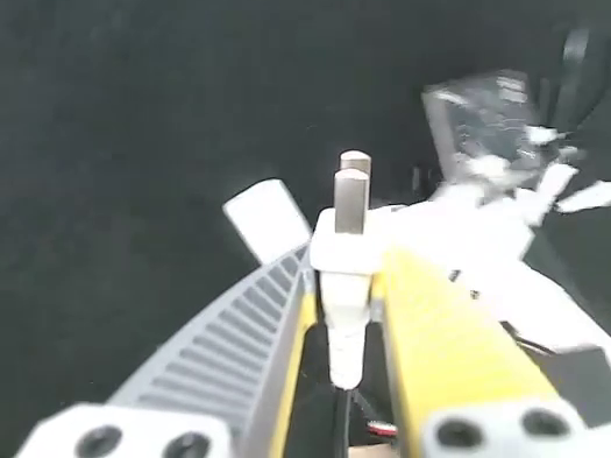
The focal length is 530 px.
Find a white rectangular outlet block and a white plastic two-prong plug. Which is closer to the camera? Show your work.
White rectangular outlet block: at (265, 217), depth ≈ 32.0 cm
White plastic two-prong plug: at (346, 231), depth ≈ 11.5 cm
Depths: 11.5 < 32.0
Answer: white plastic two-prong plug
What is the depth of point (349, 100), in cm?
35.1
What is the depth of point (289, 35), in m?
0.337
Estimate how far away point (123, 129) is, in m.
0.294
